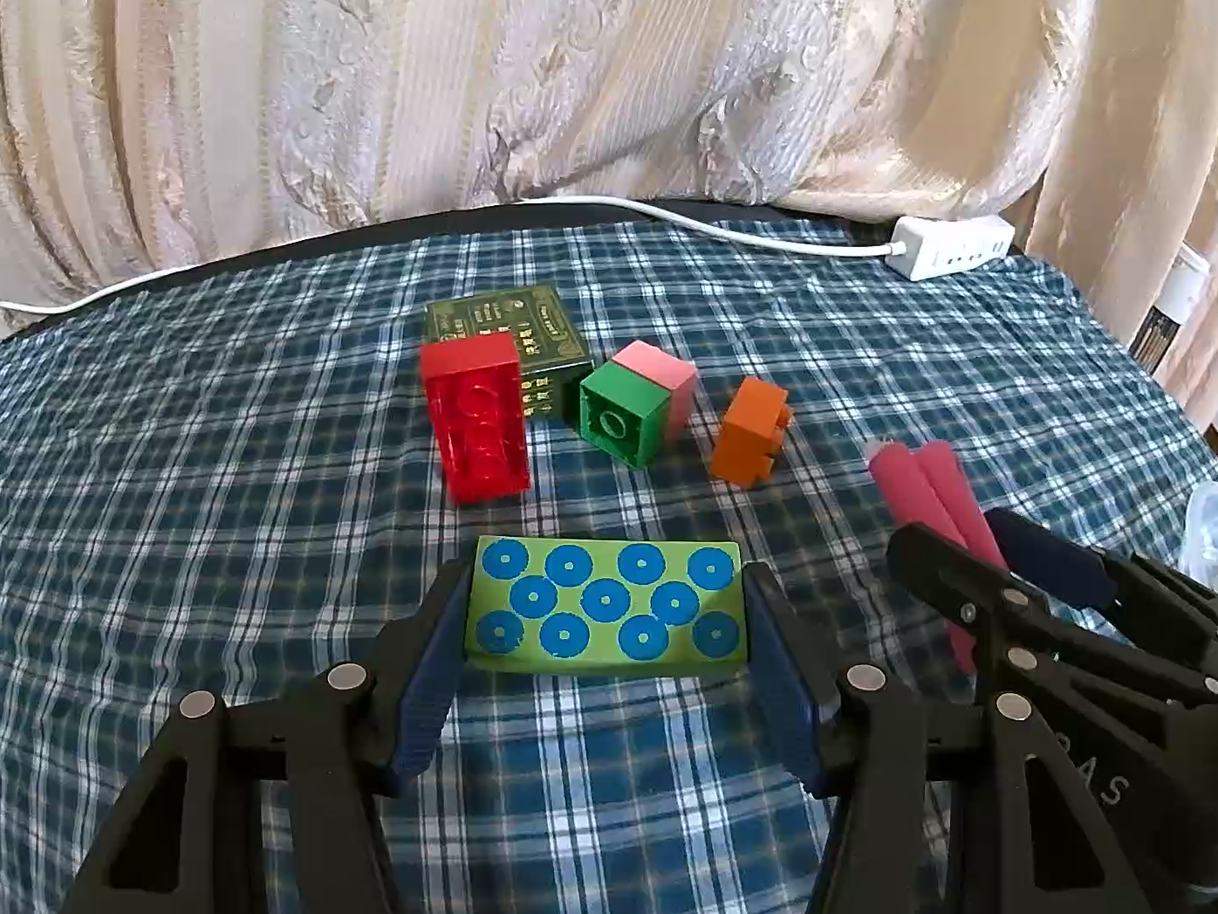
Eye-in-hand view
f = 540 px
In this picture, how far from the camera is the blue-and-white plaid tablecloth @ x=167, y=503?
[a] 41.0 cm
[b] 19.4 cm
[b] 19.4 cm
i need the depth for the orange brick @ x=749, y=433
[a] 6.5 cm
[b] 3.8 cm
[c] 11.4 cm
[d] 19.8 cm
[d] 19.8 cm
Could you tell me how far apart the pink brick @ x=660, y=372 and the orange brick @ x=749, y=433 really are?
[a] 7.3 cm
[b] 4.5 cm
[b] 4.5 cm
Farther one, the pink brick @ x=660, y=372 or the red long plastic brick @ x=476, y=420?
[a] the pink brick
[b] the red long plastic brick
[a] the pink brick
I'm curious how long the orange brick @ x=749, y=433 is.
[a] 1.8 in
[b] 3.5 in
[a] 1.8 in
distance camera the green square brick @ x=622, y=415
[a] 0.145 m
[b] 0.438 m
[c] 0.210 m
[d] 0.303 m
[c] 0.210 m
